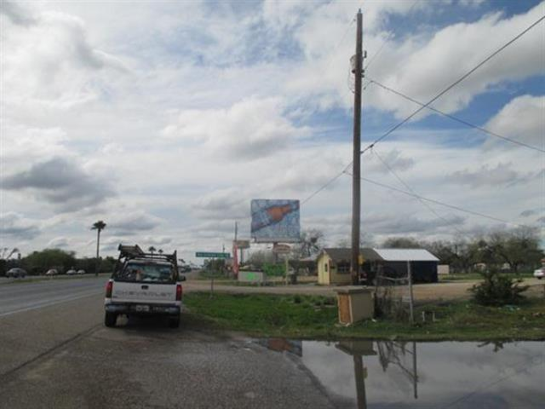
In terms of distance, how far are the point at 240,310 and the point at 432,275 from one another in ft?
127

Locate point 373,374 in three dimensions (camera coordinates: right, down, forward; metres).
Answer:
(1.60, 2.68, 8.76)

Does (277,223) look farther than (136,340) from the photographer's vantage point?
Yes

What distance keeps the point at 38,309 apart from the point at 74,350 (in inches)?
397

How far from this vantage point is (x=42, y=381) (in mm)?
7648

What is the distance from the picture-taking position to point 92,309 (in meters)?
20.3

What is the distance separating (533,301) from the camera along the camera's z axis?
1812 cm

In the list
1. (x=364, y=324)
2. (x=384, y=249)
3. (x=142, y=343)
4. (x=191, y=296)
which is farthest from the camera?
(x=384, y=249)

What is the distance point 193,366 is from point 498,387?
186 inches

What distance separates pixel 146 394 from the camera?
7141 millimetres

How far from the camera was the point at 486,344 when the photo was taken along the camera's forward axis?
11.9 metres

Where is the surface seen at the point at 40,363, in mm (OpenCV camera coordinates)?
(-3733, 2567, 8953)

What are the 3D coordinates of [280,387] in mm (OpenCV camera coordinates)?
(108, 2565, 7801)

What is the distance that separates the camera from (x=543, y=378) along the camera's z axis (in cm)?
831

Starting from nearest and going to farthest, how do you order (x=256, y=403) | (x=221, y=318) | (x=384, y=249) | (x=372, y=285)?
1. (x=256, y=403)
2. (x=221, y=318)
3. (x=372, y=285)
4. (x=384, y=249)

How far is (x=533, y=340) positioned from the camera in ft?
41.2

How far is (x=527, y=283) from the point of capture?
37.1 m

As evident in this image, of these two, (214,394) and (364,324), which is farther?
(364,324)

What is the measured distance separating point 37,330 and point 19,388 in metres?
6.44

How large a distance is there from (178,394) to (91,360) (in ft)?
9.67

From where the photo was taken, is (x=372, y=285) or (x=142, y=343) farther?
(x=372, y=285)

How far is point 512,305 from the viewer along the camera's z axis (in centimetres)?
1744

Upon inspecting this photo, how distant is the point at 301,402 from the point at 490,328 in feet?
29.1
